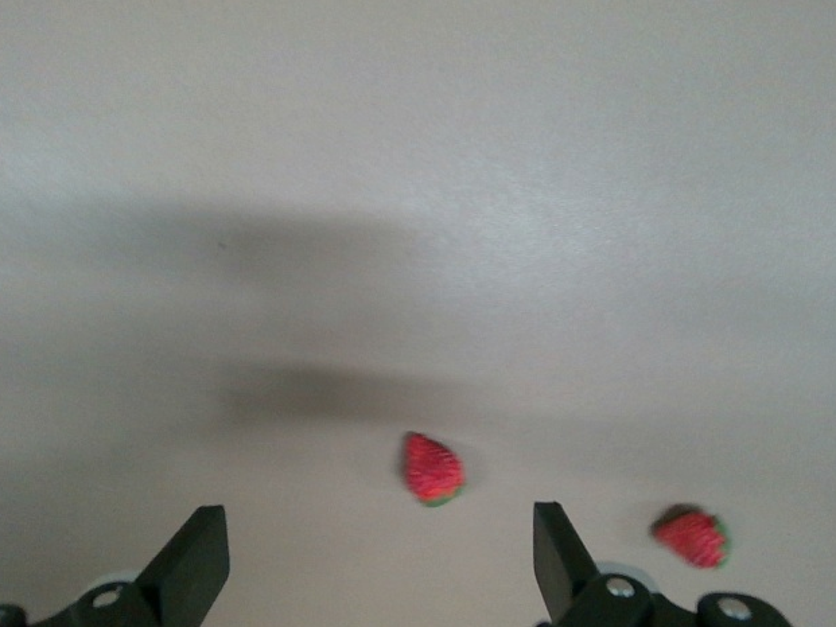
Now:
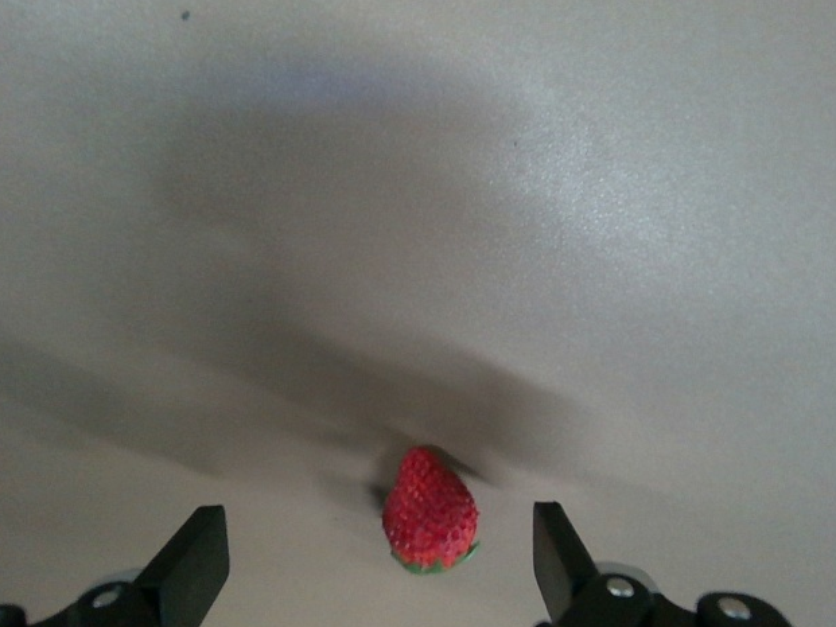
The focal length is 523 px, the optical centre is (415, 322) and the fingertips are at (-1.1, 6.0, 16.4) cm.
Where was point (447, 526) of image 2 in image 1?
[441, 470]
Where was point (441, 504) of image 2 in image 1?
[435, 459]
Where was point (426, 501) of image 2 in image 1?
[425, 459]
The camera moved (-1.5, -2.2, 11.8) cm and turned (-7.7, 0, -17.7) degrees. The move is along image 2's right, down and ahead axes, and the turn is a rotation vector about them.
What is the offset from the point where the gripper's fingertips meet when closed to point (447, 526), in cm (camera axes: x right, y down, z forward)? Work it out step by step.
In image 1: (441, 470)
Lens distortion: small
Corrected for the turn = (441, 470) rotated by (7.7, 0, 17.7) degrees = (406, 398)
Shift in y = 398 − 526 = -128 px
Pixels from centre = 398 − 322 = 76 px
Depth = (focal length × move down − pixels from centre × move ahead) ÷ shift = (523 × (-2.2) − 76 × 11.8) ÷ (-128) = (-1150.6 − 896.8) ÷ (-128) = -2047.4 ÷ (-128) = 16.0 cm
Right of the camera = (x − centre x) × depth ÷ focal length = (447 − 415) × 16.0 ÷ 523 = 1.0 cm
Down from the camera = (y − centre y) × depth ÷ focal length = (526 − 322) × 16.0 ÷ 523 = 6.2 cm
From the fingertips = (right, down, depth) − fingertips = (1.0, 6.2, 16.0) − (-1.1, 6.0, 16.4) = (2.1, 0.2, -0.4) cm
If I closed now, would that point be between the fingertips? maybe
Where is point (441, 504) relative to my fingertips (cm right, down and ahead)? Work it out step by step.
In image 1: (435, 459)
Lens distortion: small
Corrected for the turn = (435, 459) rotated by (7.7, 0, 17.7) degrees = (404, 387)
Shift in y = 387 − 504 = -117 px
Pixels from centre = 387 − 322 = 65 px
Depth = (focal length × move down − pixels from centre × move ahead) ÷ shift = (523 × (-2.2) − 65 × 11.8) ÷ (-117) = (-1150.6 − 767) ÷ (-117) = -1917.6 ÷ (-117) = 16.4 cm
Right of the camera = (x − centre x) × depth ÷ focal length = (441 − 415) × 16.4 ÷ 523 = 0.8 cm
Down from the camera = (y − centre y) × depth ÷ focal length = (504 − 322) × 16.4 ÷ 523 = 5.7 cm
From the fingertips = (right, down, depth) − fingertips = (0.8, 5.7, 16.4) − (-1.1, 6.0, 16.4) = (1.9, -0.3, 0.0) cm
If I closed now, would that point be between the fingertips? yes
